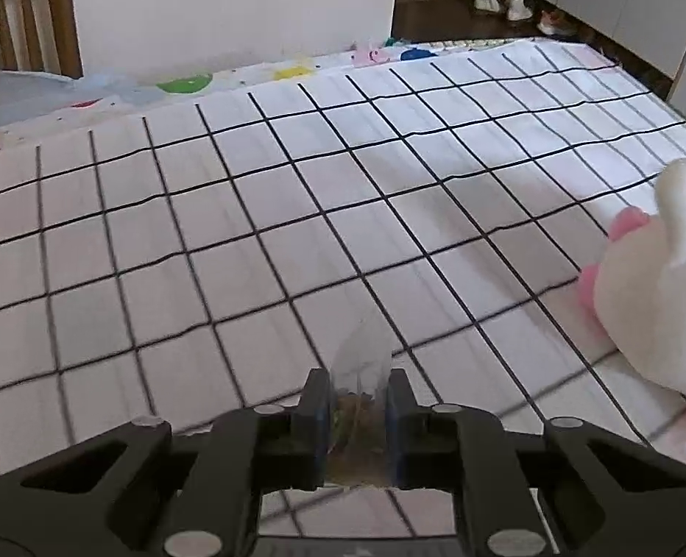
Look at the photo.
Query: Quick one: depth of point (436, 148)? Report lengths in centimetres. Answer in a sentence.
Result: From where the picture was taken, point (436, 148) is about 35.0 cm away.
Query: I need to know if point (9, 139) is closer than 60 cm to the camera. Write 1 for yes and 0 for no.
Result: 1
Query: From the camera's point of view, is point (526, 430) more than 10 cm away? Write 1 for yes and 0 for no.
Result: 1
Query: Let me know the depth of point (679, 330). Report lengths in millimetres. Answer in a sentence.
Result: In this image, the depth of point (679, 330) is roughly 201 mm.
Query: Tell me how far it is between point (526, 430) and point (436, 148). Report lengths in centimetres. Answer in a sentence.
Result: The Euclidean distance from point (526, 430) to point (436, 148) measures 19.7 cm.
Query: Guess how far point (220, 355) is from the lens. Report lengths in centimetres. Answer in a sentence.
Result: Measured from the camera, point (220, 355) is 24.1 cm away.
